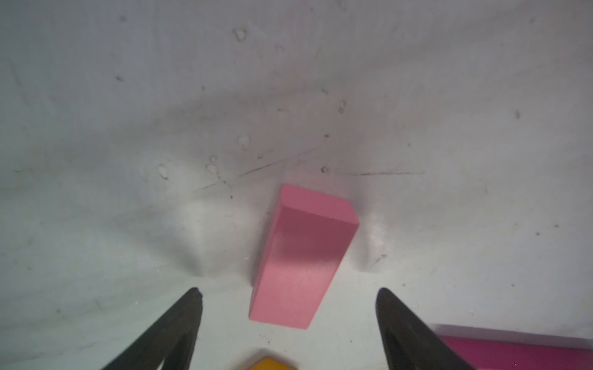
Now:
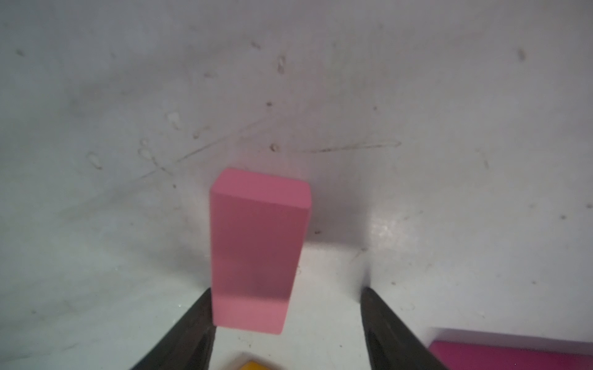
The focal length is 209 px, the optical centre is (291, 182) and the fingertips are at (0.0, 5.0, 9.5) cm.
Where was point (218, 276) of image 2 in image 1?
[267, 277]
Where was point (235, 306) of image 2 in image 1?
[275, 303]
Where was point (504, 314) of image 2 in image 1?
[488, 312]
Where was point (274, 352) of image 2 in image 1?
[290, 348]
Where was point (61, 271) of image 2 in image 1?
[100, 270]
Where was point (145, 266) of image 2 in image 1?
[184, 268]
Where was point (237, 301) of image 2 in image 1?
[277, 299]
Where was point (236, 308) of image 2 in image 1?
[275, 305]
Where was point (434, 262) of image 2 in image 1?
[438, 267]
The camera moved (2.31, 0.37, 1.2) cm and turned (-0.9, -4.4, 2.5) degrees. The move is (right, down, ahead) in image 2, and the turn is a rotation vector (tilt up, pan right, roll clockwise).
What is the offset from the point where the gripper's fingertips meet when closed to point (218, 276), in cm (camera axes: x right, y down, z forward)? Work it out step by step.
In image 1: (267, 277)
Lens distortion: small
Without the rotation = (267, 277) rotated by (0.9, 4.4, -2.5) degrees = (287, 273)
Disparity in x = 287 - 218 = 69 px
Pixels from centre = 287 - 291 = -4 px
Depth = (focal length * move right - pixels from centre * move ahead) / disparity = (209 * 2.31 - (-4) * 1.2) / 69 = (482.79 - (-4.8)) / 69 = 487.59 / 69 = 7.1 cm
Right of the camera ~ -2.5 cm
Down from the camera ~ 3.0 cm
Offset = (right, down, depth) - fingertips = (-2.5, 3.0, 7.1) - (0.0, 5.0, 9.5) = (-2.5, -2.0, -2.4) cm
Between the fingers? no
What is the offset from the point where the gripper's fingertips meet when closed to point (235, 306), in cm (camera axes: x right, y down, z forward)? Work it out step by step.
In image 1: (275, 303)
Lens distortion: small
Without the rotation = (275, 303) rotated by (0.9, 4.4, -2.5) degrees = (296, 299)
Disparity in x = 296 - 235 = 61 px
Pixels from centre = 296 - 291 = 5 px
Depth = (focal length * move right - pixels from centre * move ahead) / disparity = (209 * 2.31 - 5 * 1.2) / 61 = (482.79 - 6) / 61 = 476.79 / 61 = 7.8 cm
Right of the camera ~ -2.1 cm
Down from the camera ~ 4.4 cm
Offset = (right, down, depth) - fingertips = (-2.1, 4.4, 7.8) - (0.0, 5.0, 9.5) = (-2.1, -0.6, -1.7) cm
Between the fingers? maybe
